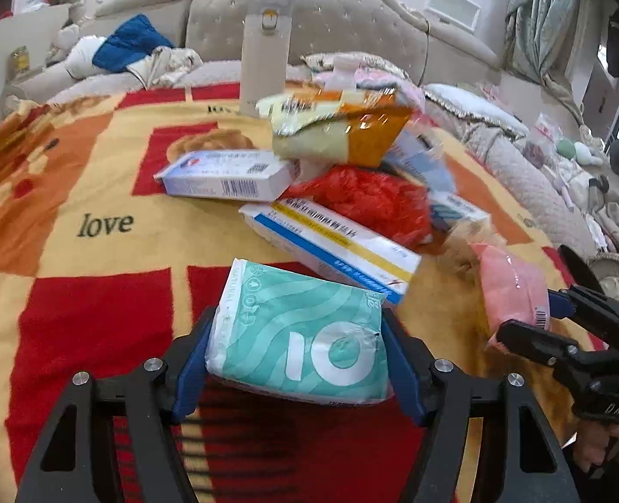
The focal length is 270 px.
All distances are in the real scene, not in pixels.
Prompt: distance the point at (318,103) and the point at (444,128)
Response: 121.1 centimeters

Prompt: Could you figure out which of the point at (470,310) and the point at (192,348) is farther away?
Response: The point at (470,310)

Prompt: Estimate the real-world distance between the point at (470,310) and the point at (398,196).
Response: 10.4 centimeters

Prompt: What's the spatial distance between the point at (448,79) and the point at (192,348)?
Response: 208.1 centimeters

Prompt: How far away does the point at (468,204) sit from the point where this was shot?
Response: 22.5 centimeters

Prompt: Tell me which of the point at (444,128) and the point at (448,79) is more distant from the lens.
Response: The point at (448,79)

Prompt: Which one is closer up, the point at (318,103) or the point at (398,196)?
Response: The point at (318,103)

